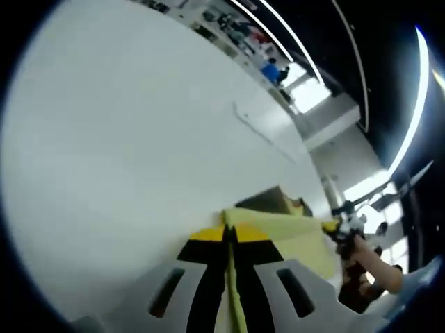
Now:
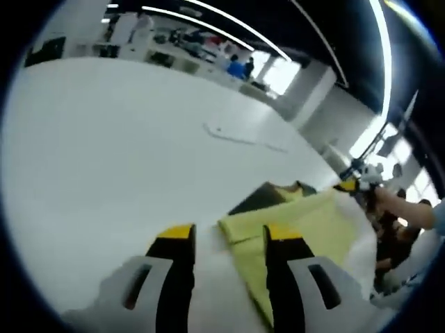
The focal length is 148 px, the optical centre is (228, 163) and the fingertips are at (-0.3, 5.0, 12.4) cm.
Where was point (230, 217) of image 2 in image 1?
[236, 210]
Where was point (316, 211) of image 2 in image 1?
[307, 235]
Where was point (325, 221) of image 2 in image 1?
[310, 248]
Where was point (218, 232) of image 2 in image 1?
[220, 222]
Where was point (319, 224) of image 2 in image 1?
[307, 248]
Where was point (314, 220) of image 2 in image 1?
[304, 243]
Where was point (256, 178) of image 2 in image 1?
[267, 179]
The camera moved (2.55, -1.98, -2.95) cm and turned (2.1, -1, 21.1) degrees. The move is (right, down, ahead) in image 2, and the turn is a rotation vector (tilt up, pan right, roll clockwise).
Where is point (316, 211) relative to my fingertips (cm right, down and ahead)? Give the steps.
In image 1: (307, 235)
Lens distortion: too large to triangulate
Depth by eye: about 26.4 cm
Right of the camera: about 18.9 cm
Down from the camera: about 10.3 cm
From the fingertips = (right, down, depth) - fingertips = (18.9, 10.3, 26.4) - (-0.3, 5.0, 12.4) = (19.2, 5.3, 14.0) cm
Between the fingers? no
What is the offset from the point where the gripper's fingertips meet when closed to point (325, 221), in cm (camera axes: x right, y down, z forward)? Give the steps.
In image 1: (310, 248)
Lens distortion: too large to triangulate
Depth by eye: about 25.3 cm
Right of the camera: about 21.0 cm
Down from the camera: about 12.7 cm
From the fingertips = (right, down, depth) - fingertips = (21.0, 12.7, 25.3) - (-0.3, 5.0, 12.4) = (21.3, 7.7, 12.9) cm
Between the fingers? no
